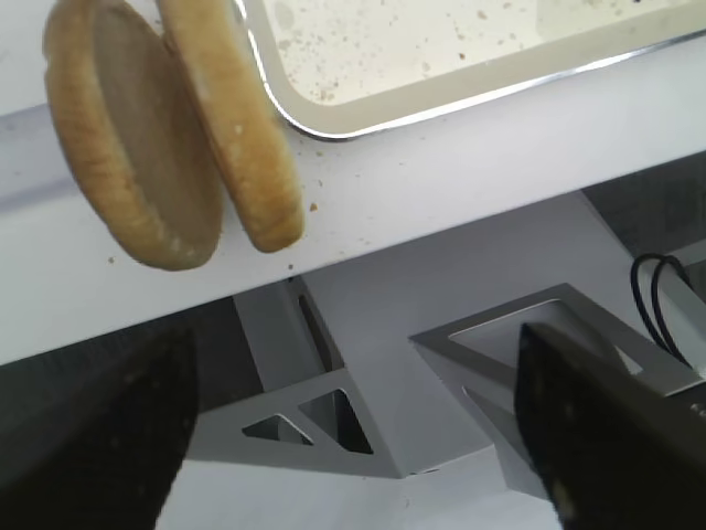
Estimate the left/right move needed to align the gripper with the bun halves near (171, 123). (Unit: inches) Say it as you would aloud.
left by two inches
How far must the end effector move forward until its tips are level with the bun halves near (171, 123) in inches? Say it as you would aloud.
three inches
